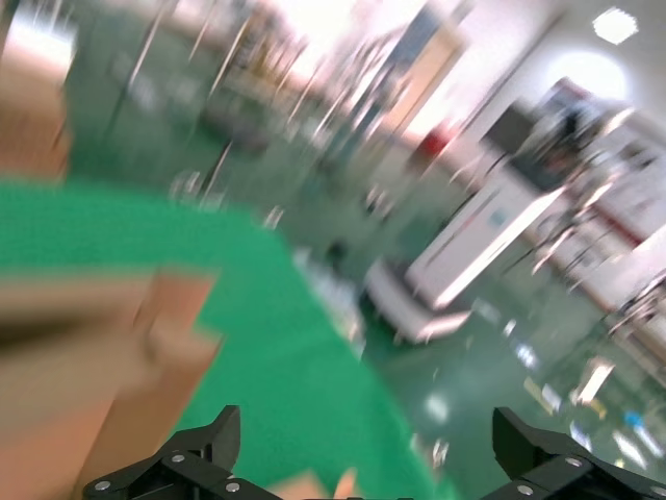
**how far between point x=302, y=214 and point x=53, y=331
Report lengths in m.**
~2.67m.

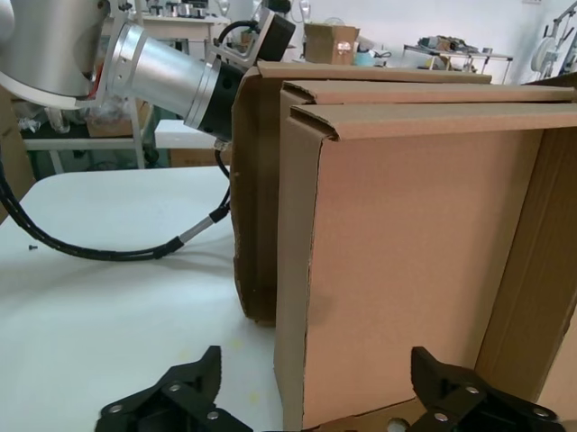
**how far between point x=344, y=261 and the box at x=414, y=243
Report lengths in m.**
~0.05m.

